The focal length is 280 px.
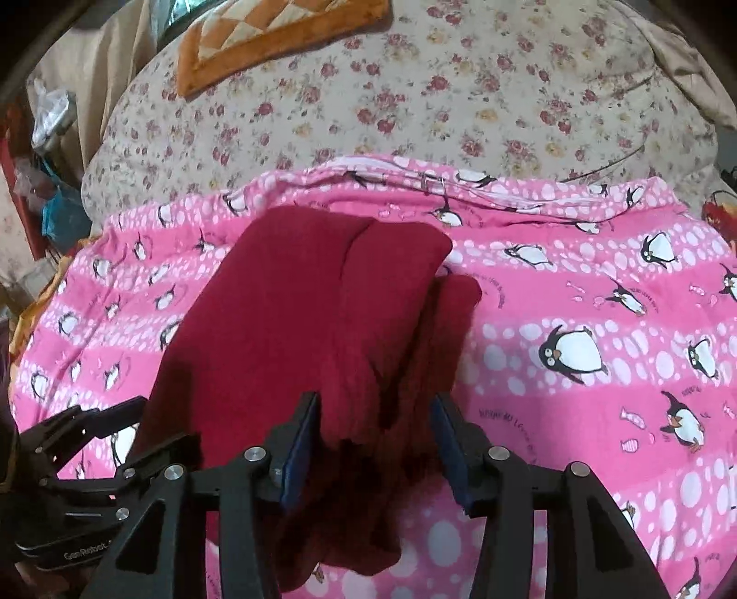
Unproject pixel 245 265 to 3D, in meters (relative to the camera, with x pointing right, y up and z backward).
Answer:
(-0.093, 0.046, -0.194)

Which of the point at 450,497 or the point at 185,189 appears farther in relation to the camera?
the point at 185,189

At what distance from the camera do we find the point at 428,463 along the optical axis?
13.8cm

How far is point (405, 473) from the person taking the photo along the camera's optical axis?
0.134 meters

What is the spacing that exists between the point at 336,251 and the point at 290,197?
0.215 meters

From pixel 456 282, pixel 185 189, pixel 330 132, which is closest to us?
pixel 456 282

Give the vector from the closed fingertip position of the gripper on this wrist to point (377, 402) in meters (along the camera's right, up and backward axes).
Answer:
(0.002, 0.003, 0.008)

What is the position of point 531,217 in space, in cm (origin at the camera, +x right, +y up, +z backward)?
(19.5, 13.2, -28.6)

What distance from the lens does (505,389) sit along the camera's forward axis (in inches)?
6.50

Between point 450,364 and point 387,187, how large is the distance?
24.7 cm

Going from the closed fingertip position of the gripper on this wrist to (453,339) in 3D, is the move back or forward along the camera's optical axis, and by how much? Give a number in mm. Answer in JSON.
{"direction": "forward", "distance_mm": 44}

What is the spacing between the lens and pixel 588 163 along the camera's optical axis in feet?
0.841

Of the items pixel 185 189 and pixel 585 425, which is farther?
pixel 185 189

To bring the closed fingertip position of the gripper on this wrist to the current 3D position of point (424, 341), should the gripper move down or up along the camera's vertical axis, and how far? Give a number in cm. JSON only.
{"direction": "up", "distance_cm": 2.8}

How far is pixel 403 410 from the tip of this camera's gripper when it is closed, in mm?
16

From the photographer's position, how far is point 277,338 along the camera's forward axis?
0.161 metres

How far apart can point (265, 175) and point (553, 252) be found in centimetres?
36.7

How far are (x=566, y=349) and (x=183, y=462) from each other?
0.855ft

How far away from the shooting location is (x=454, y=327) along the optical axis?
0.179m

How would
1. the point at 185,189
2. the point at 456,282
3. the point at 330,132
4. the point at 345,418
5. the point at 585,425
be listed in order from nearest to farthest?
1. the point at 345,418
2. the point at 585,425
3. the point at 456,282
4. the point at 330,132
5. the point at 185,189

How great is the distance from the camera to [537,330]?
7.58 inches

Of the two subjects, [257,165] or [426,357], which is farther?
[257,165]

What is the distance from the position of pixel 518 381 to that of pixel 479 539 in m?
0.103

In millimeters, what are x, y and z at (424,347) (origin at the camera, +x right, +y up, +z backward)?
(30, -12, -157)

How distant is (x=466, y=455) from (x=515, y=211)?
311mm

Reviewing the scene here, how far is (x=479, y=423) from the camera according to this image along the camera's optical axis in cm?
15.3

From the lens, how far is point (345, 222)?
0.668ft
